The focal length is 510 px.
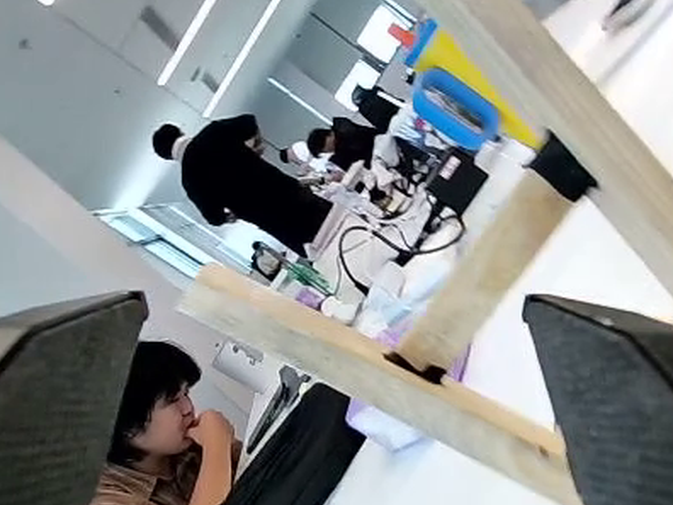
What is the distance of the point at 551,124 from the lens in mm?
156

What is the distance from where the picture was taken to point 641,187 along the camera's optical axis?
0.154 meters

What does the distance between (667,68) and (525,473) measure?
39.0 centimetres

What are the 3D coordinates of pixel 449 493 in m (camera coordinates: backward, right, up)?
(-0.342, 0.076, -0.163)

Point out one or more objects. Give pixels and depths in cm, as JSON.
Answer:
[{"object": "legs", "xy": [590, 150], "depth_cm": 15.2}]

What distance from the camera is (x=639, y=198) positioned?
0.505ft

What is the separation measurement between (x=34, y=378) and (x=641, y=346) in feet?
0.251

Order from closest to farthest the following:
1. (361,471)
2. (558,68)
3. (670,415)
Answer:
(670,415) < (558,68) < (361,471)

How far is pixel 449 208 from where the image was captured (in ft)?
2.236

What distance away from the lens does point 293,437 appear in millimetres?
601

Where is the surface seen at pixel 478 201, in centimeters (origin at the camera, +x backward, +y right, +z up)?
(-64.4, 17.6, 6.3)

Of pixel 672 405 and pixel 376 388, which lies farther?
pixel 376 388

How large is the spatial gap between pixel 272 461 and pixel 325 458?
97 mm

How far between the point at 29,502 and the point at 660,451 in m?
0.077

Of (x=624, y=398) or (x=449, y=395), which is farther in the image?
(x=449, y=395)

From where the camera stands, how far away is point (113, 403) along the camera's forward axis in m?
0.085

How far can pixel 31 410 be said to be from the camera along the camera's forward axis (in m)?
0.063

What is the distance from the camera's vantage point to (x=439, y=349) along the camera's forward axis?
0.585 feet
